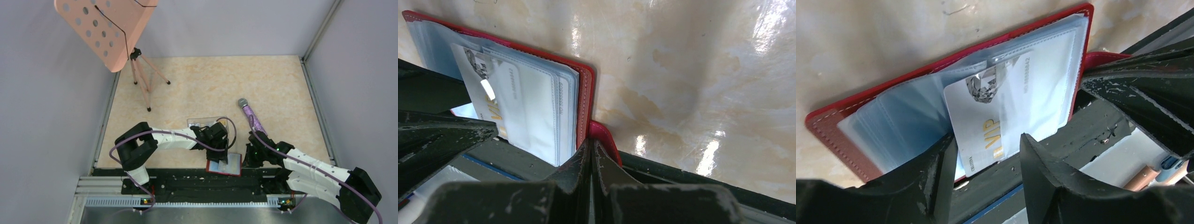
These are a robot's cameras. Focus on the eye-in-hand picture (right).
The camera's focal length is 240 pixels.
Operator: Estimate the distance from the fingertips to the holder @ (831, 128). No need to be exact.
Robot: Approx. 8 centimeters.
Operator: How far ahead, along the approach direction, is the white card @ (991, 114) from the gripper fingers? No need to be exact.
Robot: Approx. 1 centimeter.
